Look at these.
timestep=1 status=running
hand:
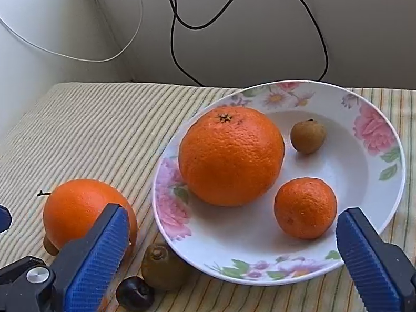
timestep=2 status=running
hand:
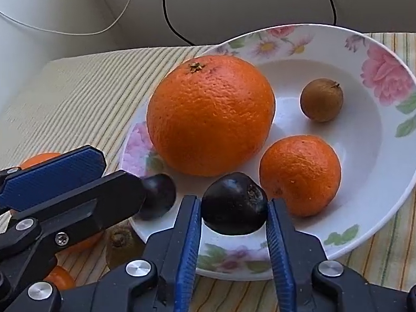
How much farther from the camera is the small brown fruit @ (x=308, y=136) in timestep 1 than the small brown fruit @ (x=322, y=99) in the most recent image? 5.6cm
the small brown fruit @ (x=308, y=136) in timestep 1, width 2.6cm
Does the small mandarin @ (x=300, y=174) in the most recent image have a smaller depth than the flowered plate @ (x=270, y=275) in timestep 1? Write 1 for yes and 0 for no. 1
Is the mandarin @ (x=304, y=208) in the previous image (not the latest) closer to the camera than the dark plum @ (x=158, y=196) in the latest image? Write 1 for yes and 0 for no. 0
